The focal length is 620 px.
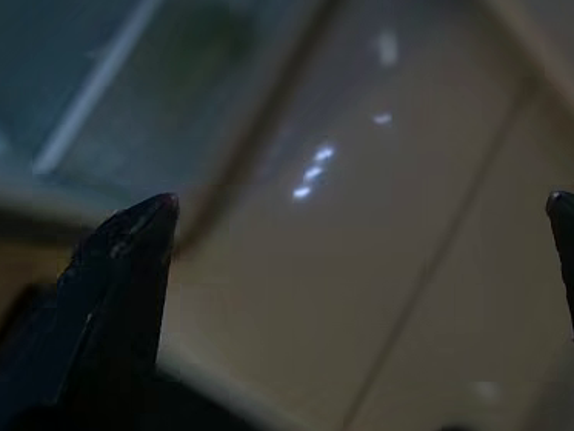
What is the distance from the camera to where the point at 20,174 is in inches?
18.02

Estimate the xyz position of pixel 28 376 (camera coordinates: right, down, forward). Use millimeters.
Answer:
(-27, 17, 69)

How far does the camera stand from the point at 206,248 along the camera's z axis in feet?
2.425

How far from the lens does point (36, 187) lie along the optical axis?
0.466 meters

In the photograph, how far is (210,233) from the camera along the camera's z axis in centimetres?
74.0

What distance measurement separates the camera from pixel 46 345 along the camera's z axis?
72 millimetres

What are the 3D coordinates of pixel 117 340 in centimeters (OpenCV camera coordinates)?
(-2.1, 1.6, 8.0)

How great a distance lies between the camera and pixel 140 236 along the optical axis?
9.1 cm

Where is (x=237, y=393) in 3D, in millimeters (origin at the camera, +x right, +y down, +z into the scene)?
(-55, 200, 721)

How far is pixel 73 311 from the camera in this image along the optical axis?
0.250 ft

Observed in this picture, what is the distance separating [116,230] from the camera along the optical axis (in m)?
0.091

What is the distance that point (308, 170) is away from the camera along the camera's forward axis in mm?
731
